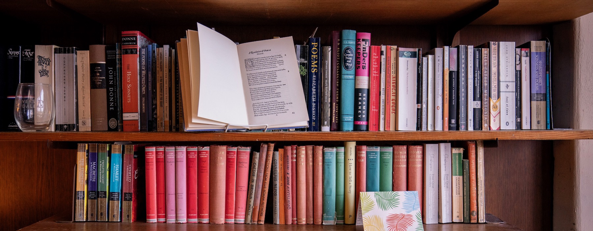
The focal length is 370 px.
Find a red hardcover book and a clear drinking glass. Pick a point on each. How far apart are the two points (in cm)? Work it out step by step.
Red hardcover book: at (131, 77), depth: about 85.6 cm
Clear drinking glass: at (34, 107), depth: about 82.9 cm
Offset in the image plane: about 21.9 cm
Depth offset = 85.6 - 82.9 = 2.7 cm
Straight-line distance = sqrt(offset in the image plane^2 + depth offset^2) = sqrt(21.9^2 + 2.7^2) = 22.1 cm
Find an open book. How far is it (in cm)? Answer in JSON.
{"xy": [239, 83], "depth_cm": 86.8}
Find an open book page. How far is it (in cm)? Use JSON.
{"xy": [219, 79], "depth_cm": 82.7}
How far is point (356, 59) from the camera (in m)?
0.859
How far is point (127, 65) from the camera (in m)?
0.856
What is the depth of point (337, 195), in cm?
87.2
